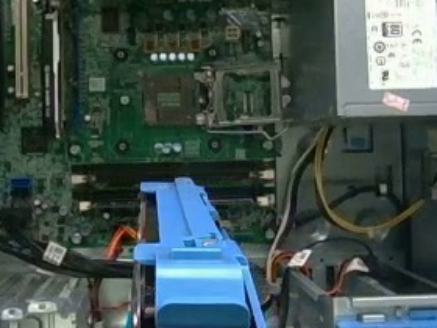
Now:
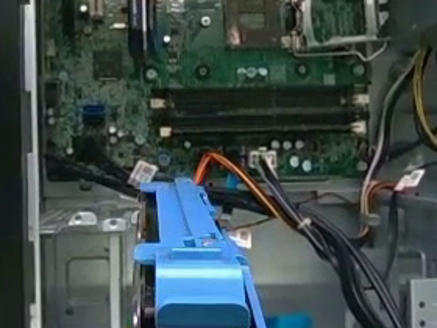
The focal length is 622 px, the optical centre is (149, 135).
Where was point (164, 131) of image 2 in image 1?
[83, 206]
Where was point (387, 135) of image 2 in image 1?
[294, 204]
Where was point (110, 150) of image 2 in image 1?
[36, 220]
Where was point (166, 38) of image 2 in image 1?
[87, 116]
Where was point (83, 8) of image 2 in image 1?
[10, 88]
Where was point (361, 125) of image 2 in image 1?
[266, 199]
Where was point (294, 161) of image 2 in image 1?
hidden
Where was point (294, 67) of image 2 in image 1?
[207, 143]
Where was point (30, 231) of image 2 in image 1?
out of view
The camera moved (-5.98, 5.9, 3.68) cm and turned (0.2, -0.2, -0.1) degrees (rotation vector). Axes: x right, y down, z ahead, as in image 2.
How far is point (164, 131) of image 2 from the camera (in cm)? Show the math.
In image 1: (83, 206)
Lens distortion: small
With the camera's turn undone = (83, 206) rotated by (-0.2, 0.2, 0.1) degrees = (85, 208)
Disparity in x = 85 - 164 = -79 px
Pixels from centre = 85 - 149 = -64 px
Depth = (focal length × move right - pixels from centre × move ahead) / disparity = (622 × (-5.98) - (-64) × 3.68) / (-79) = (-3719.56 - (-235.52)) / (-79) = -3484.04 / (-79) = 44.1 cm
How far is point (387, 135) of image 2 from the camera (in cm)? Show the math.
In image 1: (294, 204)
Lens distortion: small
With the camera's turn undone = (294, 204) rotated by (-0.2, 0.2, 0.1) degrees = (296, 207)
Disparity in x = 296 - 387 = -91 px
Pixels from centre = 296 - 149 = 147 px
Depth = (focal length × move right - pixels from centre × move ahead) / disparity = (622 × (-5.98) - 147 × 3.68) / (-91) = (-3719.56 - 540.96) / (-91) = -4260.52 / (-91) = 46.8 cm
